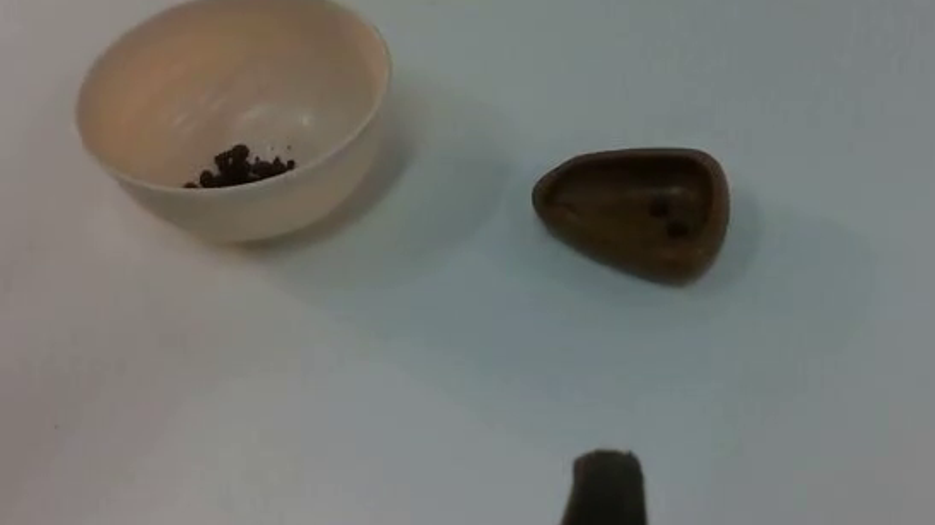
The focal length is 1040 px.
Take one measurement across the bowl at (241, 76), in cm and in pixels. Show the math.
Actual span ≈ 13.9 cm
Edge pixels: (76, 116), (387, 116)
Apparent span = 387 - 76 = 311 px
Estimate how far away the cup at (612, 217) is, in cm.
49.3
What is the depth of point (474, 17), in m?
0.626
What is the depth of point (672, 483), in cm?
42.2
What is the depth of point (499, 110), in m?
0.572
